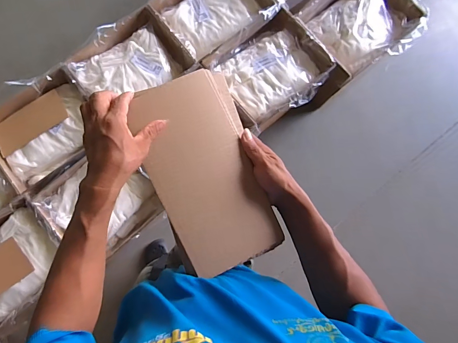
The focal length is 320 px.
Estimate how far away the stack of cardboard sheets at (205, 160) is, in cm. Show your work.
Endpoints: (169, 81), (239, 264)
True size ≈ 29.6 cm
Apparent size = √((239 - 169)² + (264 - 81)²) = 196 px
Depth = focal length · true size / apparent size = 320 · 29.6 / 196 = 48.3 cm
